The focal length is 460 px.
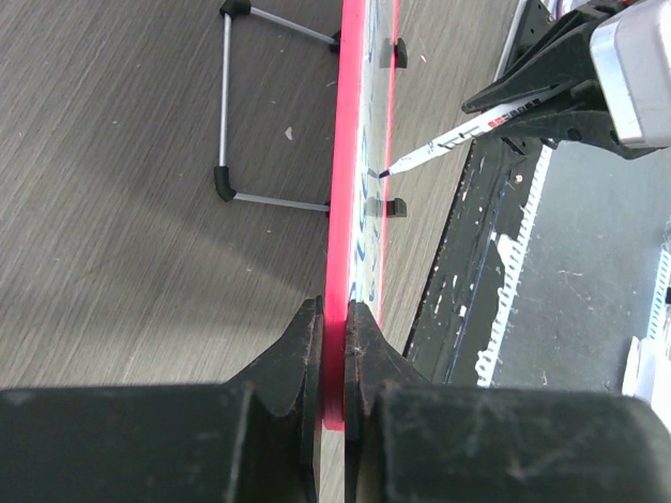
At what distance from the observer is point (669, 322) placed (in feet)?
2.490

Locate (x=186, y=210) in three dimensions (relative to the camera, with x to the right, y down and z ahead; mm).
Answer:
(-106, -29, 330)

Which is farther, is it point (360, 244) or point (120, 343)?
point (120, 343)

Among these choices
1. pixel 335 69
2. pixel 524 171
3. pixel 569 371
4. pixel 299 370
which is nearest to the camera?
pixel 299 370

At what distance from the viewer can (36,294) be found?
27.7cm

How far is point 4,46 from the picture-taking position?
10.77 inches

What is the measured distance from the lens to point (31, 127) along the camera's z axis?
0.917 ft

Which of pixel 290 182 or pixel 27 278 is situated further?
pixel 290 182

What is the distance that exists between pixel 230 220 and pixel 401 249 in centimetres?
17.2

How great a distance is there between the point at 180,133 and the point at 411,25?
0.268 metres

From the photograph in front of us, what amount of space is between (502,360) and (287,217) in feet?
1.002

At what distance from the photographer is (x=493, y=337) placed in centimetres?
50.8

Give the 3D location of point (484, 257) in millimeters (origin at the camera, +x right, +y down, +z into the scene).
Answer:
(163, 7, 504)

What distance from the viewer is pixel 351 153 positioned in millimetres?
120

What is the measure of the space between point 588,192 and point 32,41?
639 mm

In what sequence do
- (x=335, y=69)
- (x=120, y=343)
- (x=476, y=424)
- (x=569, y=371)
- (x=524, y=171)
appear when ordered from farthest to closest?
(x=569, y=371)
(x=524, y=171)
(x=335, y=69)
(x=120, y=343)
(x=476, y=424)

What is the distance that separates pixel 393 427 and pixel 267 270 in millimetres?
335

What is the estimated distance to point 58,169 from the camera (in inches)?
11.28

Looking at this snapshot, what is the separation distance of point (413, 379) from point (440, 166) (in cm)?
41.8

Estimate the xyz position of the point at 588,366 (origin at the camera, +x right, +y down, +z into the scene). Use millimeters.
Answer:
(340, 155, 615)

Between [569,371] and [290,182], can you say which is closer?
[290,182]

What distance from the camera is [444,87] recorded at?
0.483 meters

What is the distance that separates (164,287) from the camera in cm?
31.9
